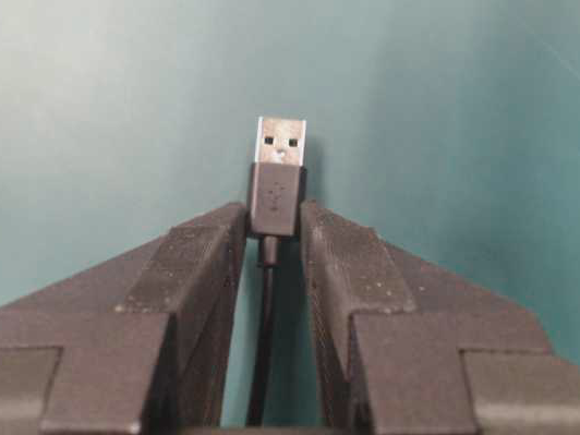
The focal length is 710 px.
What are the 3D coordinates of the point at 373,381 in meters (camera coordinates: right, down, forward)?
(0.008, 0.016, 0.071)

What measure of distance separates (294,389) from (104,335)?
3.50 inches

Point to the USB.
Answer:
(278, 166)

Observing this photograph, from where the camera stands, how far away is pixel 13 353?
7.2 centimetres

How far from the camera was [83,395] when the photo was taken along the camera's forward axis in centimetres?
6.7

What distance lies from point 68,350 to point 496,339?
0.046m

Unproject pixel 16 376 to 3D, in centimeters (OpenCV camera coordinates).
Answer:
(-2.7, 1.6, 6.9)

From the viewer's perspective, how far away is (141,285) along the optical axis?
0.302ft

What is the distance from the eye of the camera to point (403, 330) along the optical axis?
0.080m

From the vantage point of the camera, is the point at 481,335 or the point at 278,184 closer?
the point at 481,335

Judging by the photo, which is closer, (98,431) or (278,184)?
(98,431)

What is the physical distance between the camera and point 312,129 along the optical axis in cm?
16.4

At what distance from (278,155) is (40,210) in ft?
0.175

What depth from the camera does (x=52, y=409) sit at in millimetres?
65

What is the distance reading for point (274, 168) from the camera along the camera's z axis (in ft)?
0.527

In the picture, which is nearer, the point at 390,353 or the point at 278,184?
the point at 390,353

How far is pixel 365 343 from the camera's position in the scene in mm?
77

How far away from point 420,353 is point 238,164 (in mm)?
94
